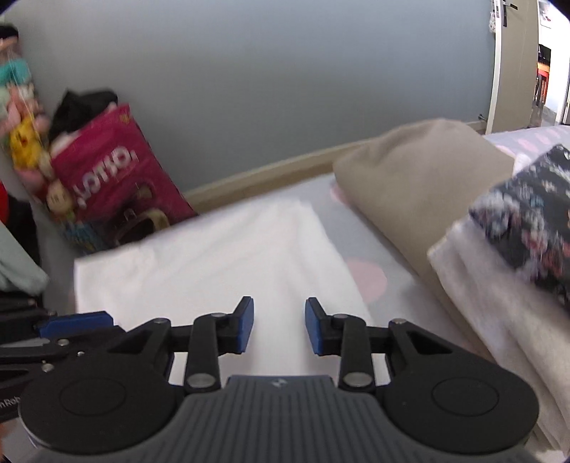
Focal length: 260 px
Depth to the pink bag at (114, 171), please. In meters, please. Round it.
From where the picture was taken, the pink bag at (114, 171) is about 0.82 meters away.
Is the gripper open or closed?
The gripper is open, with a gap between its fingers.
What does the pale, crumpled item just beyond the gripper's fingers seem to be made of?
It seems to be made of soft fabric.
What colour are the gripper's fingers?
Black
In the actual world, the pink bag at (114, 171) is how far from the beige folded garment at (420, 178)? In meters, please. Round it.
The pink bag at (114, 171) and the beige folded garment at (420, 178) sit about 0.95 meters from each other.
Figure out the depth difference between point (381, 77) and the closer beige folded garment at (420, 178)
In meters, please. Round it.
Seen from the camera, point (381, 77) lies further off than the beige folded garment at (420, 178) by about 0.72 meters.
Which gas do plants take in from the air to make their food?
Carbon dioxide
